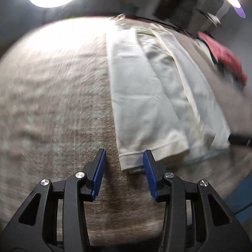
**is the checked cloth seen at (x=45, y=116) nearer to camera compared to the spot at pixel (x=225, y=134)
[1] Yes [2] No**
[1] Yes

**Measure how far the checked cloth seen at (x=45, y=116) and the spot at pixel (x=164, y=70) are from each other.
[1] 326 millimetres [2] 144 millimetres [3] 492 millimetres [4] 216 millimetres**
[4] 216 millimetres

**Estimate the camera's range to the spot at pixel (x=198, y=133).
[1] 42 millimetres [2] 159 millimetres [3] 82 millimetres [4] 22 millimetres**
[2] 159 millimetres

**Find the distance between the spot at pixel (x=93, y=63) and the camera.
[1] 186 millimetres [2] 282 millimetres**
[1] 186 millimetres

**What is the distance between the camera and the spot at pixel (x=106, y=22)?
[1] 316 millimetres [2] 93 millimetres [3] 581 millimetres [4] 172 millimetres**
[1] 316 millimetres

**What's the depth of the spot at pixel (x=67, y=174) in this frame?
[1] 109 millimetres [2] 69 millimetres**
[1] 109 millimetres

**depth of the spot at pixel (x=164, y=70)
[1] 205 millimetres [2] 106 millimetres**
[1] 205 millimetres

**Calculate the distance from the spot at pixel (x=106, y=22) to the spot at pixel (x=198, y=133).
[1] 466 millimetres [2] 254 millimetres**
[1] 466 millimetres

